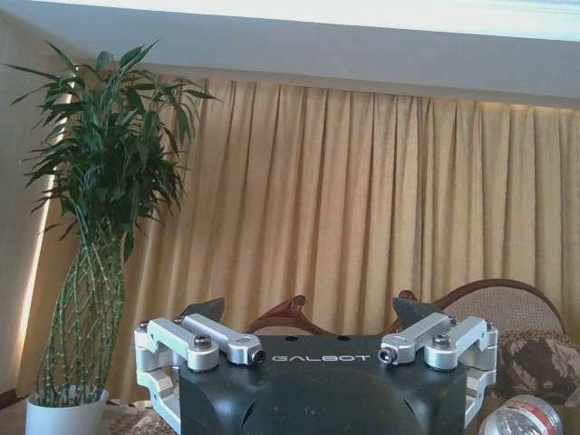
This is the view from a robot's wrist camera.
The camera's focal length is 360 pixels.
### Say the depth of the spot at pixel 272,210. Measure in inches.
Depth: 96.7 inches.

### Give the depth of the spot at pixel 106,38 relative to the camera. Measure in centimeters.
Looks like 209.3 centimeters.

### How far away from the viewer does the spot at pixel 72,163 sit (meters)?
Looks like 1.697 meters.

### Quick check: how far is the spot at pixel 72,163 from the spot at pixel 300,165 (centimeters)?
137.6 centimeters or so.

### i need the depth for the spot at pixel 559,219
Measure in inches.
About 95.4 inches.

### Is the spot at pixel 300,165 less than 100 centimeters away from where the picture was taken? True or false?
false

